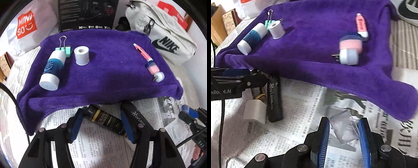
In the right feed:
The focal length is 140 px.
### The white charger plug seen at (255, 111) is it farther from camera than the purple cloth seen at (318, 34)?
No.

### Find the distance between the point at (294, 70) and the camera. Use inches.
7.4

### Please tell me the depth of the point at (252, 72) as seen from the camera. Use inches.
9.5

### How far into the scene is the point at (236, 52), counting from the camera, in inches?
11.4

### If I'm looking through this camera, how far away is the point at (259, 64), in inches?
8.6

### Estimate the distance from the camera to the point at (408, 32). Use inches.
8.3

